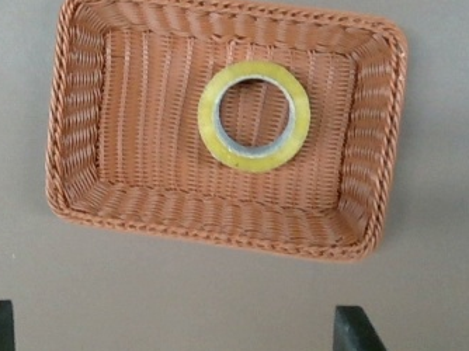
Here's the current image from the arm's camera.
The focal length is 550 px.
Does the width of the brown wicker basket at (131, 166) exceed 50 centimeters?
No.
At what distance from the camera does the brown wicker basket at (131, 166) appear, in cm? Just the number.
61.0
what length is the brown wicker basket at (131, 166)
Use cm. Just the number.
34.3
